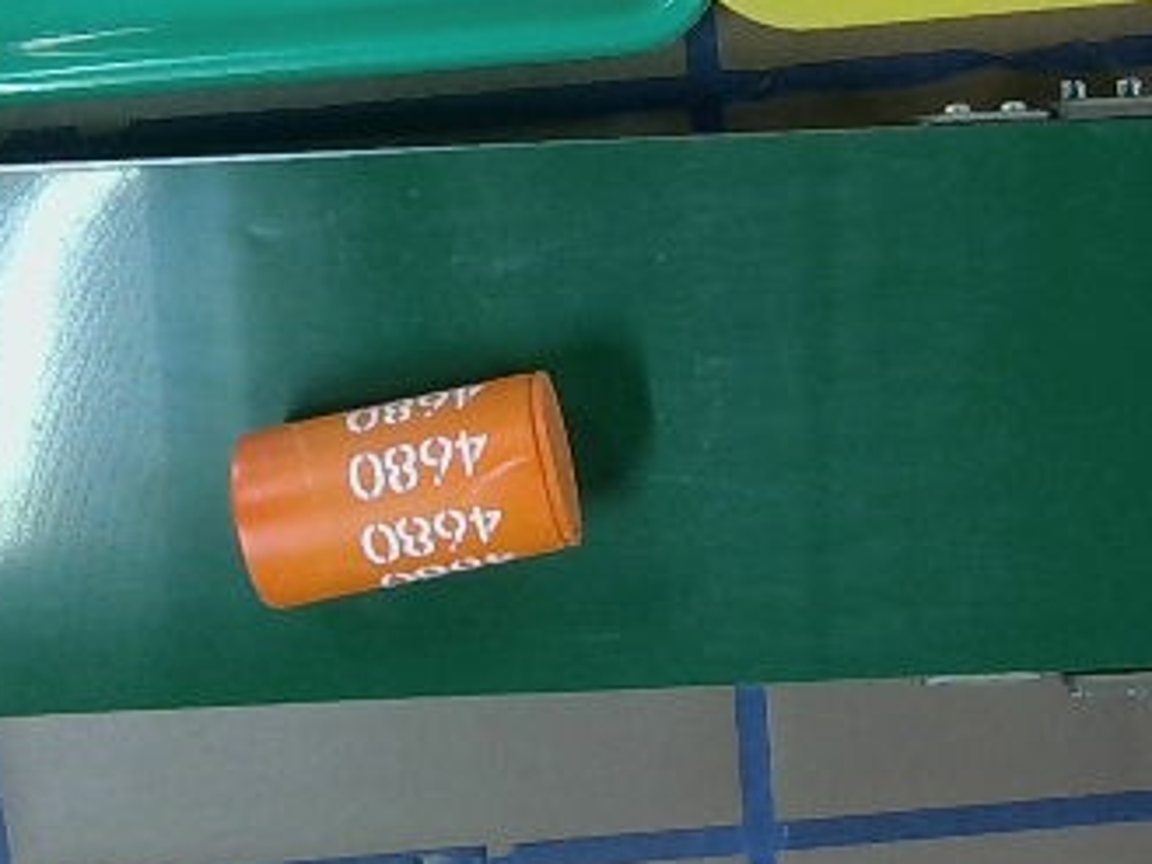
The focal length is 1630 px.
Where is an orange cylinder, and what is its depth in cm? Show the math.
Position in the image: (390, 494)
Opposite edges: (236, 527), (568, 455)
Span in pixels = sqrt((568 - 236)**2 + (527 - 455)**2) = 340 px
True span ~ 8.7 cm
Depth = focal length * true span / span in pixels = 1630 * 8.7 / 340 = 41.7 cm
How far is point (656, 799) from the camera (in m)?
0.525
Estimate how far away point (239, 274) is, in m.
0.431
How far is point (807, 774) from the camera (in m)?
0.524
